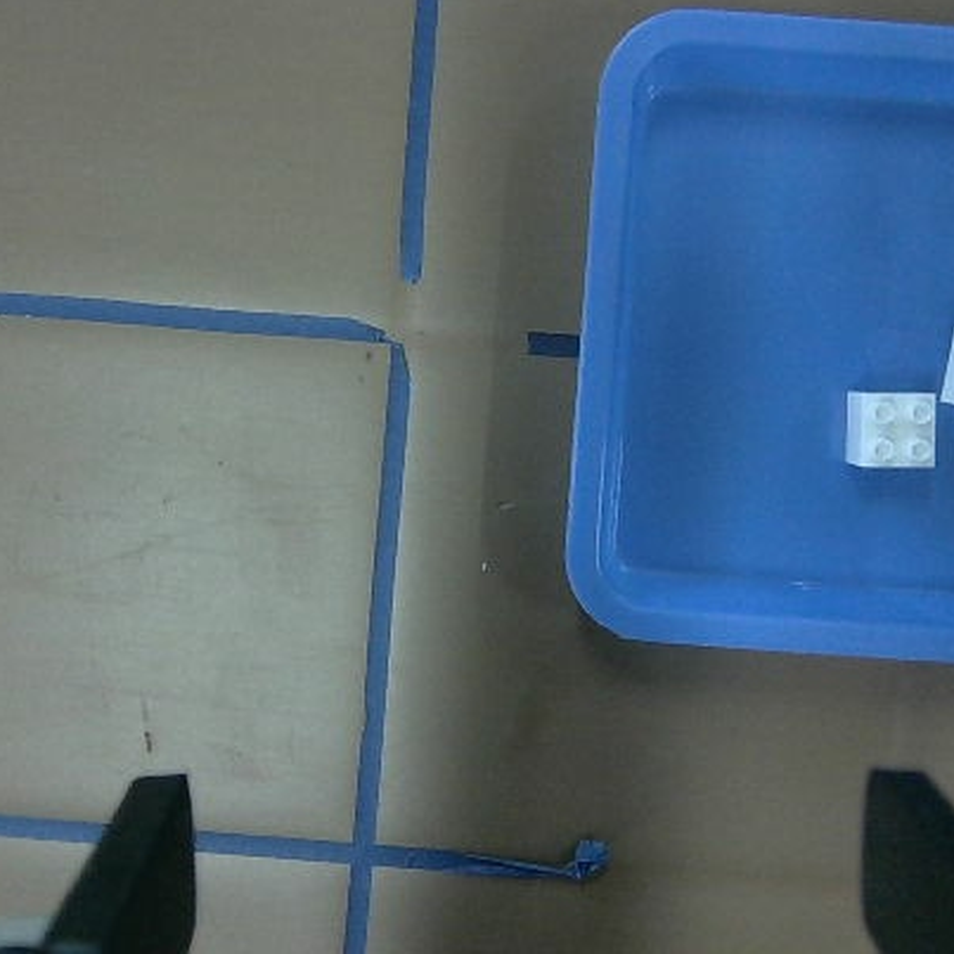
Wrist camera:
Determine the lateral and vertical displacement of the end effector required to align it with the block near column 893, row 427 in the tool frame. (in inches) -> right: 7.1 inches, then up: 0.3 inches
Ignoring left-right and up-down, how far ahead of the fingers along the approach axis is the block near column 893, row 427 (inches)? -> 12.4 inches
